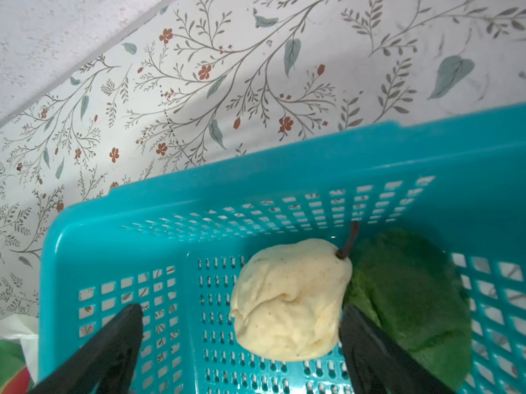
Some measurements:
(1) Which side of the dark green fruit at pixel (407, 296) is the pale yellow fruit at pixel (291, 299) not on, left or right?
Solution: Right
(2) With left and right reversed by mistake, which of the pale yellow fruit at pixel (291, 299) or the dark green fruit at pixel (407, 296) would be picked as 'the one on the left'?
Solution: The dark green fruit
